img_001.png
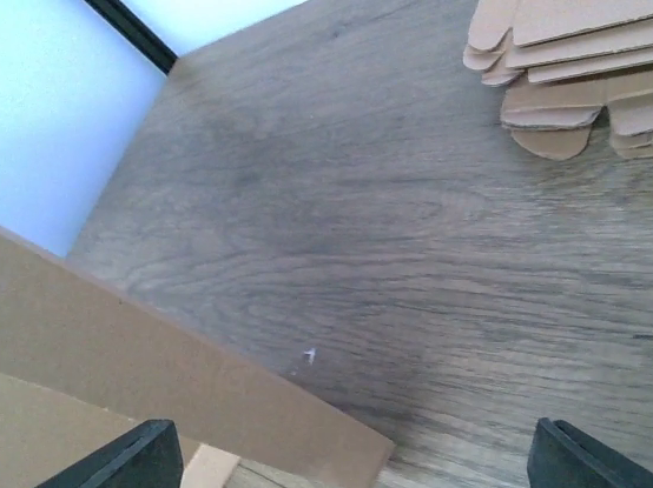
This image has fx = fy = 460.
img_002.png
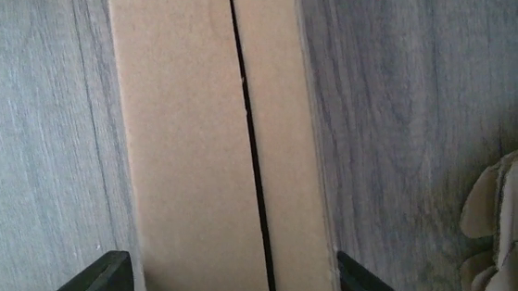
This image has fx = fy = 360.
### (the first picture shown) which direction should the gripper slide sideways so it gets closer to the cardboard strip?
Left.

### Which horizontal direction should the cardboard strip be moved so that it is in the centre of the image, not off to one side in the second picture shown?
Right.

